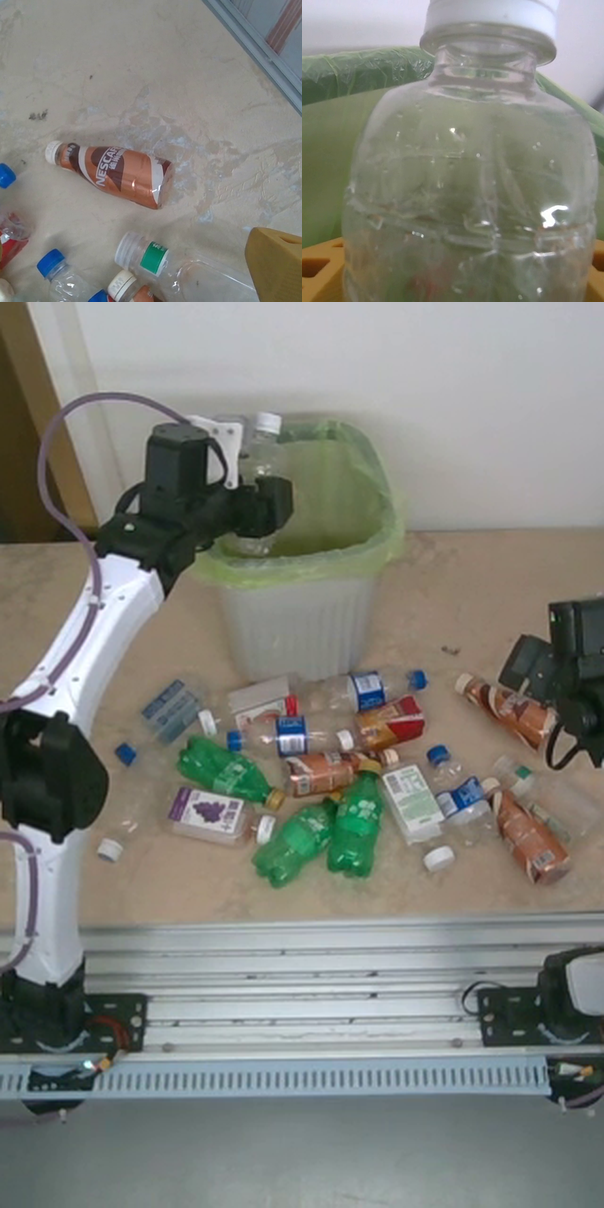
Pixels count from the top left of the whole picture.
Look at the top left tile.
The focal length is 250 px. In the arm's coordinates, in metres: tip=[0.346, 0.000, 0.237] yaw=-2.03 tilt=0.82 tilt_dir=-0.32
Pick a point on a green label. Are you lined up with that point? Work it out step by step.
Green label: at (154, 257)
Going straight down, the gripper lands at: (149, 238)
Gap right in the picture: about 0.005 m
Gap up in the picture: about -0.019 m
Picture right, in the arm's axes = (cos(yaw), sin(yaw)) = (cos(-2.03), sin(-2.03)) = (-0.443, -0.896)
Picture up, in the arm's axes = (-sin(yaw), cos(yaw)) = (0.896, -0.443)
Move = gap right * picture right + gap up * picture up = 0.005 * (-0.443, -0.896) + (-0.019) * (0.896, -0.443) = (-0.019, 0.004) m
Goal = tip + move = (0.346, 0.000) + (-0.019, 0.004) = (0.327, 0.004) m
Distance to move = sqrt((-0.019)^2 + 0.004^2) = 0.019 m
Lined up (within 0.02 m)? 0.019 < 0.02, so yes
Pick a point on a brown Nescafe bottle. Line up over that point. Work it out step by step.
Brown Nescafe bottle: at (119, 175)
Going straight down, the gripper lands at: (149, 238)
Gap right in the picture: about -0.029 m
Gap up in the picture: about 0.065 m
Picture right, in the arm's axes = (cos(yaw), sin(yaw)) = (cos(-2.03), sin(-2.03)) = (-0.443, -0.896)
Picture up, in the arm's axes = (-sin(yaw), cos(yaw)) = (0.896, -0.443)
Move = gap right * picture right + gap up * picture up = -0.029 * (-0.443, -0.896) + 0.065 * (0.896, -0.443) = (0.071, -0.003) m
Goal = tip + move = (0.346, 0.000) + (0.071, -0.003) = (0.417, -0.003) m
Distance to move = sqrt(0.071^2 + (-0.003)^2) = 0.071 m
Lined up before moving (within 0.02 m)? 0.071 >= 0.02, so no
